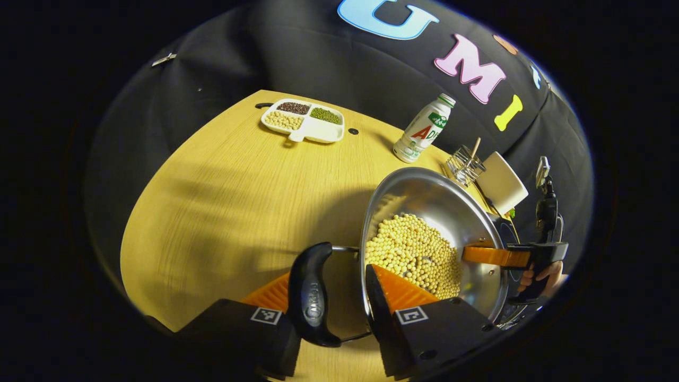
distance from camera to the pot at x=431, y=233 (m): 0.229
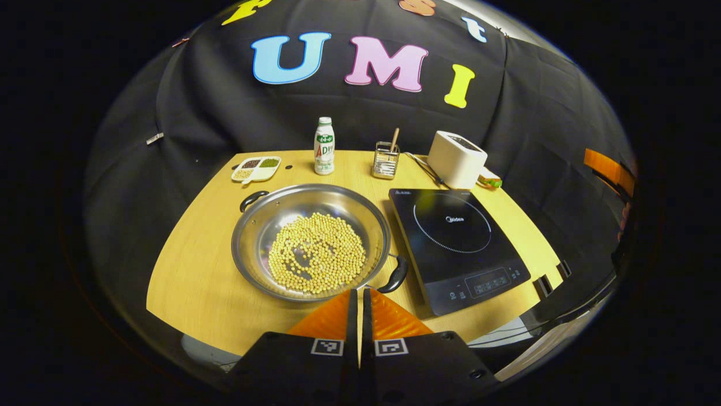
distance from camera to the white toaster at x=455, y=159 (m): 0.527
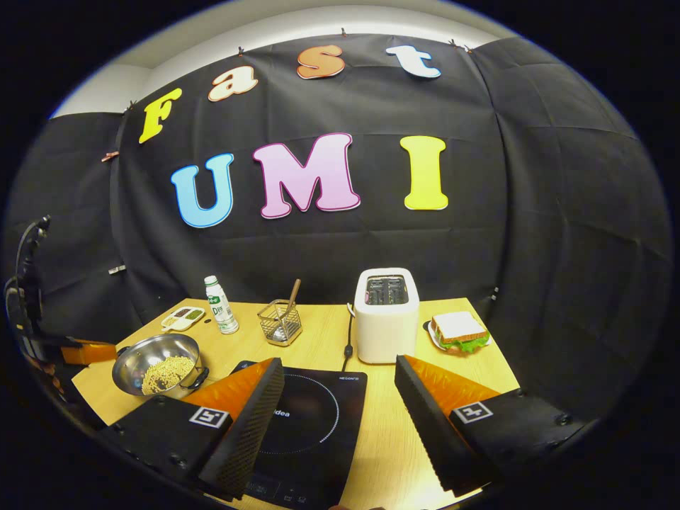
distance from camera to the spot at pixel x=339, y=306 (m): 0.729
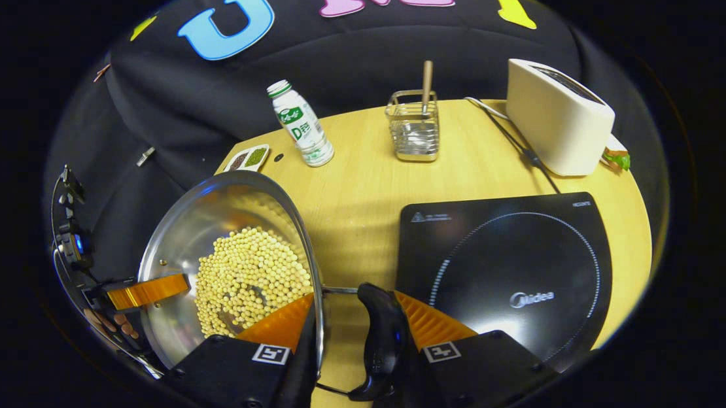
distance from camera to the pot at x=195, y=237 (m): 0.209
